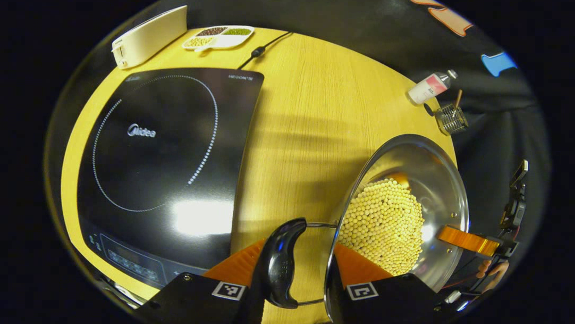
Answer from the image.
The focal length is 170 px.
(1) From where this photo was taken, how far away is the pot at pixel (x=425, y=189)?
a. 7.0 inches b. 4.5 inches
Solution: a. 7.0 inches
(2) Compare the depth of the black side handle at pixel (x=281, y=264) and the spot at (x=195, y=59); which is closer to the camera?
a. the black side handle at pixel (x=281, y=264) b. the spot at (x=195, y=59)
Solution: a. the black side handle at pixel (x=281, y=264)
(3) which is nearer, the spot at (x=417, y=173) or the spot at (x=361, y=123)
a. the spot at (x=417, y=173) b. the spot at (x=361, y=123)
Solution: a. the spot at (x=417, y=173)
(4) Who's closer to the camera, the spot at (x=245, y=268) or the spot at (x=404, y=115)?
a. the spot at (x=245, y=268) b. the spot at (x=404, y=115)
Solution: a. the spot at (x=245, y=268)
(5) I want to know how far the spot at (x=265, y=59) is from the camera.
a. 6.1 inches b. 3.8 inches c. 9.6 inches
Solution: c. 9.6 inches
